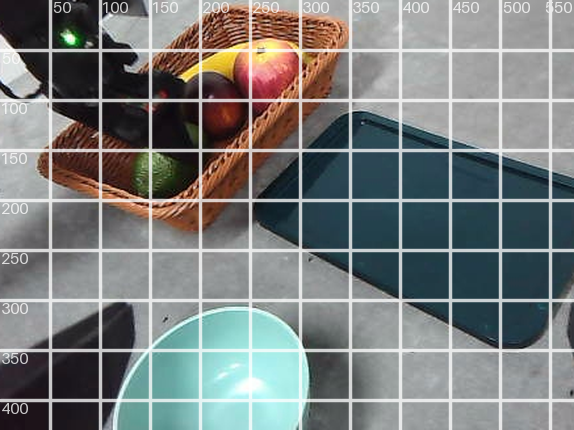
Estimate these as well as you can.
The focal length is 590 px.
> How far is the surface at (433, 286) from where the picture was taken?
around 0.436 m
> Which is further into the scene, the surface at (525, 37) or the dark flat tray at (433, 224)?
the surface at (525, 37)
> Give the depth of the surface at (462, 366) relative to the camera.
around 0.394 m
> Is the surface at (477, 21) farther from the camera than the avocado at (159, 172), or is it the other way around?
the surface at (477, 21)
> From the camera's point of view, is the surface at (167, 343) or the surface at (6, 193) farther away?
the surface at (6, 193)
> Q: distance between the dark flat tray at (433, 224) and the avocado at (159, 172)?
around 0.246 m
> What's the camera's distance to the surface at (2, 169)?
around 0.683 m
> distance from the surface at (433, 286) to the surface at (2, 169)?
around 0.495 m
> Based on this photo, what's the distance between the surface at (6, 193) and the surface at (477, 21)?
around 0.547 m
